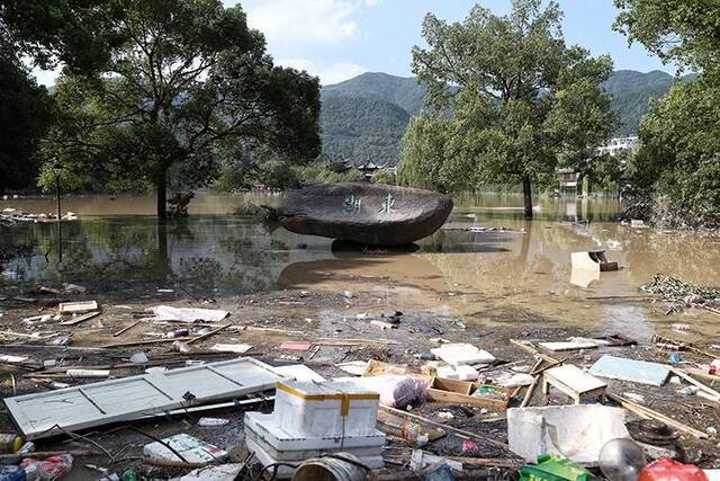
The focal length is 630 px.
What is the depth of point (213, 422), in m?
5.100
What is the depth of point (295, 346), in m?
7.648
